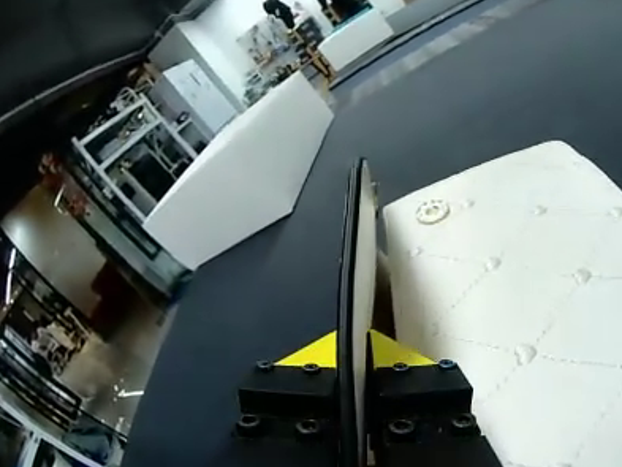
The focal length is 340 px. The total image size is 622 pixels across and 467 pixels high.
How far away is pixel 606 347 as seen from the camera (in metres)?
0.073

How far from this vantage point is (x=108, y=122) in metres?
3.060

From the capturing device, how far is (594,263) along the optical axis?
0.096 meters

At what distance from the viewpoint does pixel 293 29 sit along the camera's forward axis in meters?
4.609

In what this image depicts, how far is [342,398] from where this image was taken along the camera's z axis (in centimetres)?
8.2

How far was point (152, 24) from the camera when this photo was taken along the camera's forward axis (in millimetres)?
4547

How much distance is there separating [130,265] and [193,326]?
307.2cm

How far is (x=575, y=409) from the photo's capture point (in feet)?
0.219

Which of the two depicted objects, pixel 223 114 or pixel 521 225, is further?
pixel 223 114

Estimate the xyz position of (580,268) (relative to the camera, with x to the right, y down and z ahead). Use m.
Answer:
(0.103, 0.015, 0.098)

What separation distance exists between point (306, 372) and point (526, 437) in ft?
0.231

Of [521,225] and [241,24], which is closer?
[521,225]

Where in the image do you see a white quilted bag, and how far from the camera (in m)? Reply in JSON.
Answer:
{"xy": [576, 315], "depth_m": 0.088}

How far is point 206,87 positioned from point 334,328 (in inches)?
208.79

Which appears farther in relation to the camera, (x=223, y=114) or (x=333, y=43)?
(x=223, y=114)

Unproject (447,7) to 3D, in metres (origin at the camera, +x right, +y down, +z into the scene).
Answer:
(0.548, -0.960, 1.094)

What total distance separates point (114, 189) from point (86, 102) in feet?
7.796

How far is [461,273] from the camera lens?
5.30 inches
